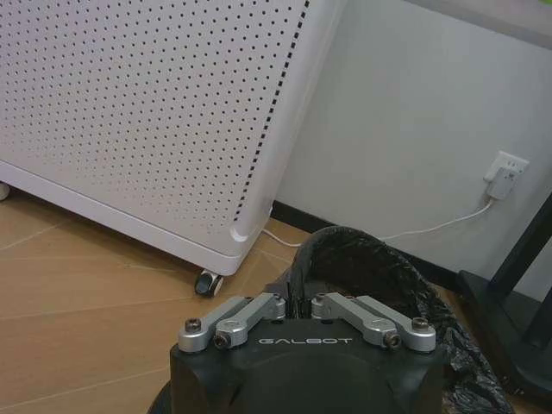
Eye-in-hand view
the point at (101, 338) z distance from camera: 47.8cm
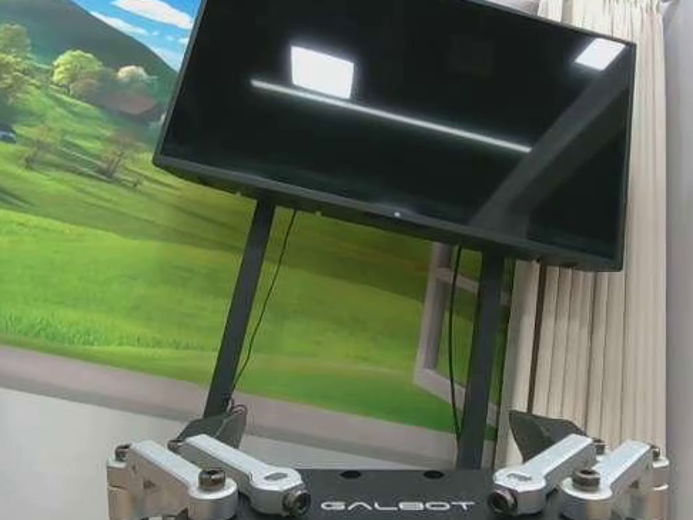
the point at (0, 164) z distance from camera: 121.7cm
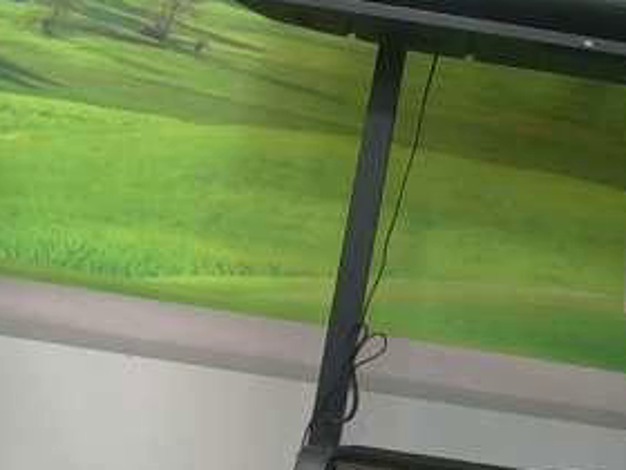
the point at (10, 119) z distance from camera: 137.8cm
